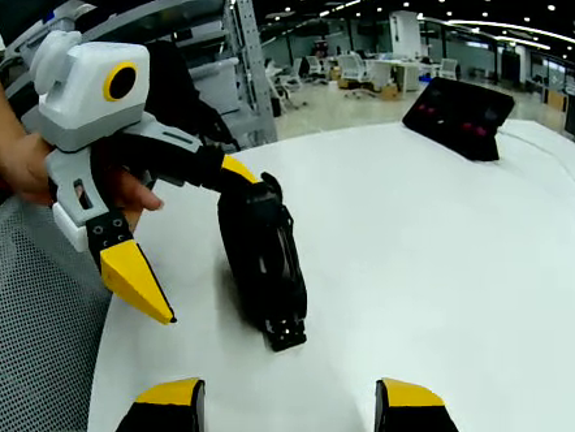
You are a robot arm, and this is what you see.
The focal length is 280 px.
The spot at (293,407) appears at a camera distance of 14 cm.
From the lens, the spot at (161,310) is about 11 cm away.
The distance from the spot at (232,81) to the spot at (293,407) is 112 cm.
